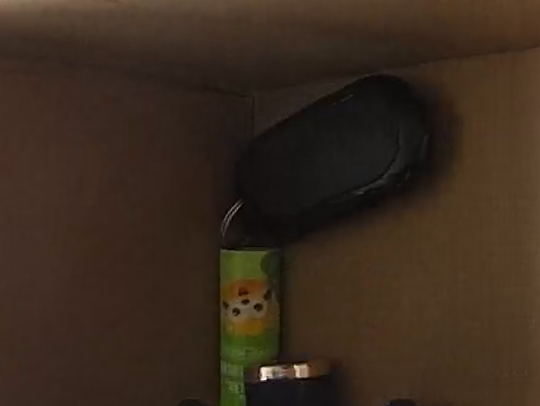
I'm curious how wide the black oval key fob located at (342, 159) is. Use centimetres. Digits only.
2.9
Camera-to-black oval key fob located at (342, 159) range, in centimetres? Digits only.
18.3
